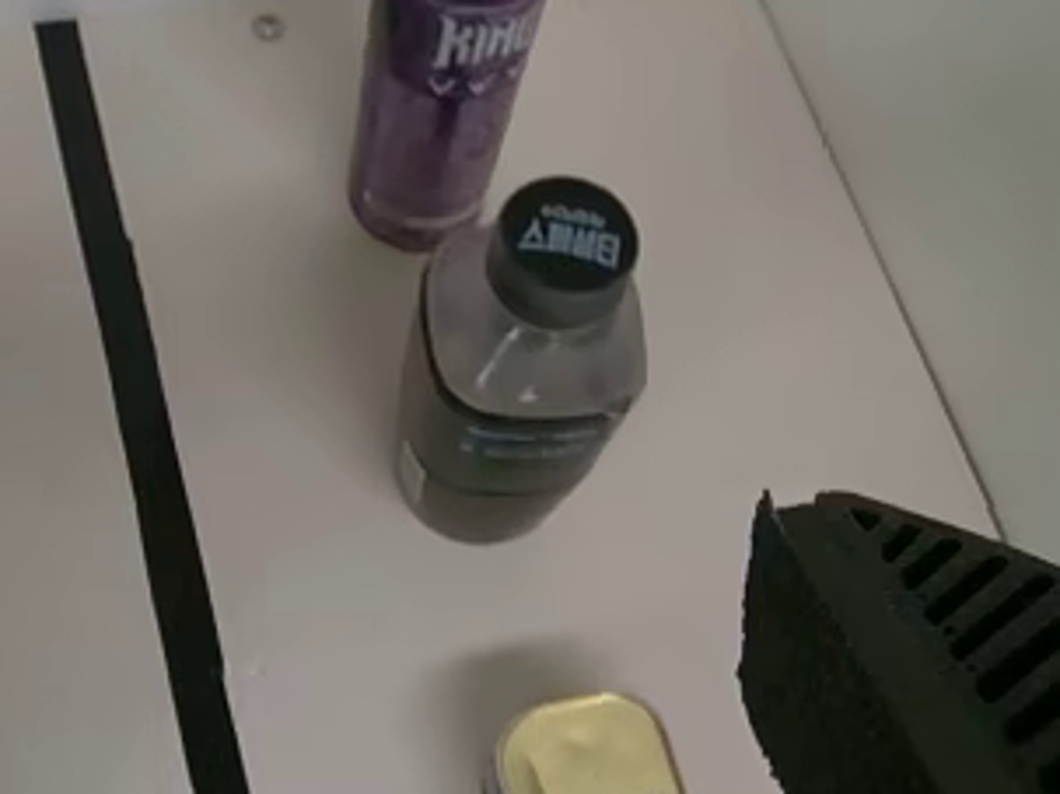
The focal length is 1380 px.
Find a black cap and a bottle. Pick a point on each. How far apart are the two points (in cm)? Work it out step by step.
Black cap: at (561, 257), depth ≈ 36.8 cm
Bottle: at (523, 379), depth ≈ 39.4 cm
Difference across the image ≈ 3.2 cm
Depth difference = 39.4 - 36.8 = 2.6 cm
Total distance = √(difference across the image² + depth difference²) = √(3.2² + 2.6²) = 4.1 cm
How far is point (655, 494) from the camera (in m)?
0.522
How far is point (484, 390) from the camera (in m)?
0.399
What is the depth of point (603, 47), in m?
0.607
